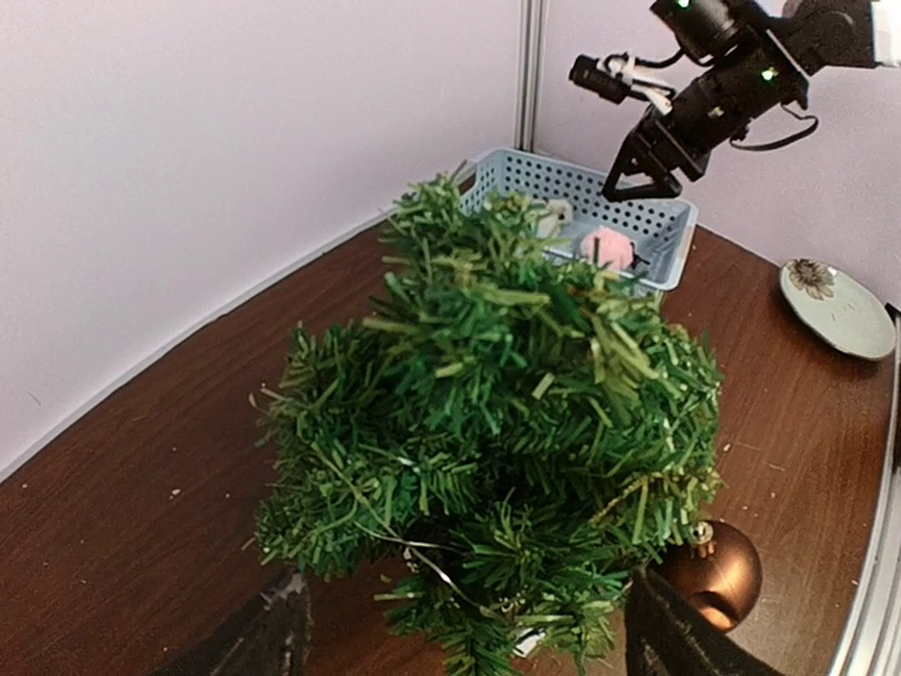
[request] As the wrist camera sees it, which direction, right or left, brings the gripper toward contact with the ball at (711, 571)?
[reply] right
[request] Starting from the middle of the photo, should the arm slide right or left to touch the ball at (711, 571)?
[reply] right
